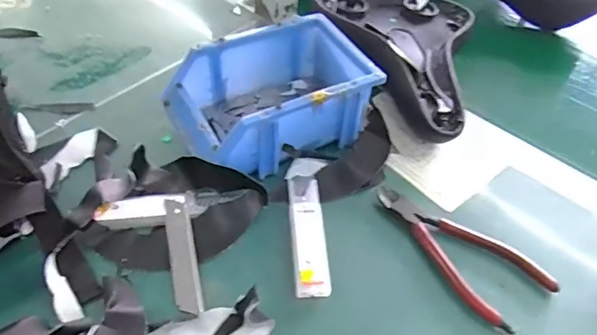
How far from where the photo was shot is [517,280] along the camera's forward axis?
15.88 inches

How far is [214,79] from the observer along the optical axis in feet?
1.62

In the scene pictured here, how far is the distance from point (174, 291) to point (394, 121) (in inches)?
10.93

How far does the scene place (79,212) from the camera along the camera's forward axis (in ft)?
1.33

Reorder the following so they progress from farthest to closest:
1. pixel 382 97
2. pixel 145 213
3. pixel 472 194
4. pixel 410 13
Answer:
pixel 410 13 > pixel 382 97 > pixel 472 194 > pixel 145 213

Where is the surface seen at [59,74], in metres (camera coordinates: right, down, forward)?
(-0.278, -0.109, 0.575)

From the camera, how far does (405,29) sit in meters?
0.57

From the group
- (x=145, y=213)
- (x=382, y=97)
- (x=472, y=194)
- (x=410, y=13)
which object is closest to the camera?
(x=145, y=213)

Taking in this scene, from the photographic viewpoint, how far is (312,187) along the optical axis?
0.44 metres

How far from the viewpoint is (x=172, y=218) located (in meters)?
0.41

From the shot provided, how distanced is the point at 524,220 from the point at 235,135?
27.0 centimetres

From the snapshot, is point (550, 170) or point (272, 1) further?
point (272, 1)

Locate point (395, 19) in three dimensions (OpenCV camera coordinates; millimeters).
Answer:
(117, -177, 592)

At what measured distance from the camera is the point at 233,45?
0.48 m

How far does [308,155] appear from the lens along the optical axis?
1.525 feet

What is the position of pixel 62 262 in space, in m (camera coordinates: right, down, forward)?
(-0.183, 0.073, 0.382)

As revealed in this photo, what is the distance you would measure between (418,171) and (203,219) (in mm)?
209

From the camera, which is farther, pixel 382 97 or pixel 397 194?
pixel 382 97

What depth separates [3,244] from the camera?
39.3 cm

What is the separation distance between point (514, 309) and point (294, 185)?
20.2 cm

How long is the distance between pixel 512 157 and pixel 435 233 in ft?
0.46

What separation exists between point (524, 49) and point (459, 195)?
0.41 m

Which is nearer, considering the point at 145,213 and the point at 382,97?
the point at 145,213
